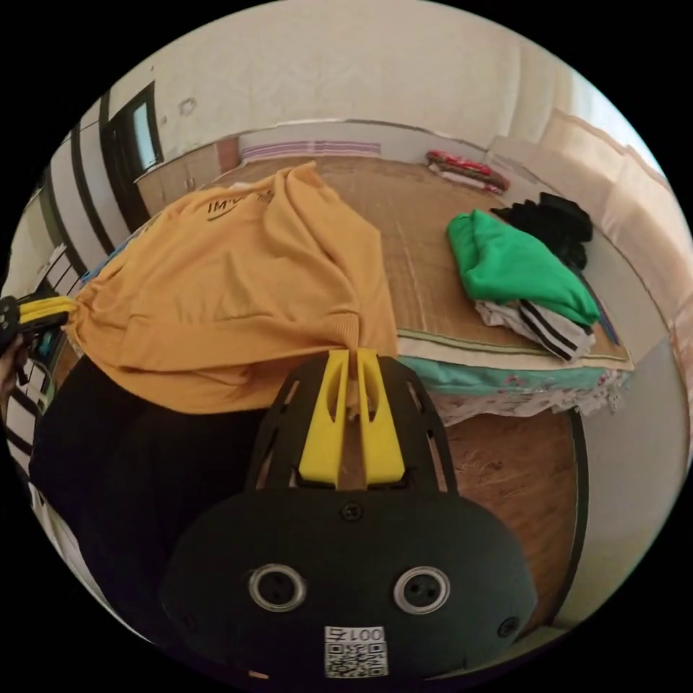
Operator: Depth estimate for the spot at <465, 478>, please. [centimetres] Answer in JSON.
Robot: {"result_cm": 60.1}
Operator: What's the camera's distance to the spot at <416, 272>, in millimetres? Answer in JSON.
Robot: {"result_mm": 341}
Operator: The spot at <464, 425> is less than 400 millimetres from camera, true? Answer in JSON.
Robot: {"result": false}
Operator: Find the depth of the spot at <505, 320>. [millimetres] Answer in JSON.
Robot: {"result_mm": 277}
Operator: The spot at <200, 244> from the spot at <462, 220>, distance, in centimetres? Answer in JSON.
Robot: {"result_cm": 56.8}
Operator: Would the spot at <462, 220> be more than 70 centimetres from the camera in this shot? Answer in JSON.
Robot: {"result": false}
